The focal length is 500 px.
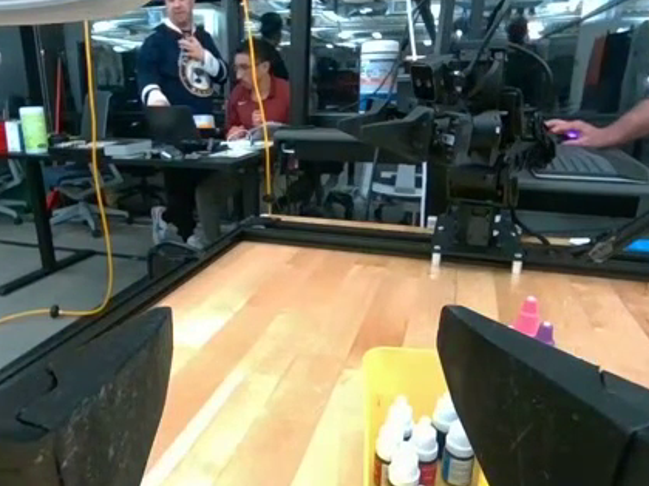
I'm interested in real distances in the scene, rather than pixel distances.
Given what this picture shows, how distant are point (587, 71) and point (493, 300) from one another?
285.8 cm

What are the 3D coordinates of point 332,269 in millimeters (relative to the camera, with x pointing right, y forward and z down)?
(10, 711, 37)

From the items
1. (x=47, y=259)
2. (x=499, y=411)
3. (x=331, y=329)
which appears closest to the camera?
(x=499, y=411)

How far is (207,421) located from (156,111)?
198.1 centimetres

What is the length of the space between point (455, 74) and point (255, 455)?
1.573ft

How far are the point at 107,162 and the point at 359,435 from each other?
6.115 feet

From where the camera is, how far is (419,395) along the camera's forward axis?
1.195 feet

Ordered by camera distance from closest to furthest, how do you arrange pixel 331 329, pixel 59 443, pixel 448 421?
1. pixel 59 443
2. pixel 448 421
3. pixel 331 329

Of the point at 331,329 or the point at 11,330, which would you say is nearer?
the point at 331,329

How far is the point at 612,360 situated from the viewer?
0.50m

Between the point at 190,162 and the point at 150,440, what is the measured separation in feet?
6.28

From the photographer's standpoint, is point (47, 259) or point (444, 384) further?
point (47, 259)

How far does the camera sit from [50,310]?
2187 millimetres

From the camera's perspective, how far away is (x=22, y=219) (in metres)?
3.31

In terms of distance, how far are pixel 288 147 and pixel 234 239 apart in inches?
17.30

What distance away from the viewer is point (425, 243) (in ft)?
2.60

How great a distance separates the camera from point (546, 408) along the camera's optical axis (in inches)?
2.93

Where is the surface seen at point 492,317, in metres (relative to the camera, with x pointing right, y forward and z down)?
(0.184, 0.580, 0.083)

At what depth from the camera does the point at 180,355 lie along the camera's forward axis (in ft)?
1.55

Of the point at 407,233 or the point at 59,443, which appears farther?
the point at 407,233

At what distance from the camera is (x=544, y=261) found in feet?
2.39

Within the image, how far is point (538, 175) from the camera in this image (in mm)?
1144

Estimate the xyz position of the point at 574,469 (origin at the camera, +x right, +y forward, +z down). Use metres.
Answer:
(0.032, 0.069, 0.030)
